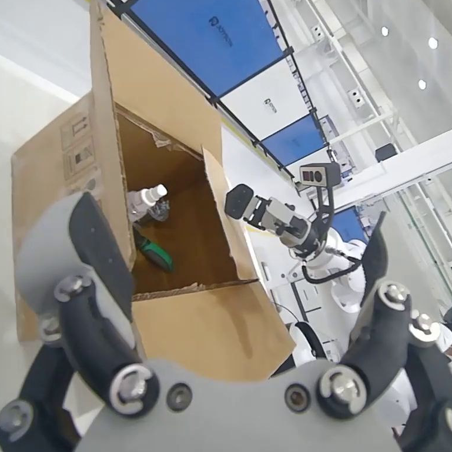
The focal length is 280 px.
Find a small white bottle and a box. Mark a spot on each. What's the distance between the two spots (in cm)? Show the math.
Small white bottle: pixel (141, 200), depth ≈ 38.1 cm
Box: pixel (141, 129), depth ≈ 38.4 cm
Difference across the image ≈ 9.8 cm
Depth difference = 38.4 - 38.1 = 0.3 cm
Distance = √(difference across the image² + depth difference²) = √(9.8² + 0.3²) = 9.8 cm
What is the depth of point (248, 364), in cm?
32.2
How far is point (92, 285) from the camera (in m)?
0.076
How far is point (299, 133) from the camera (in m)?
4.645
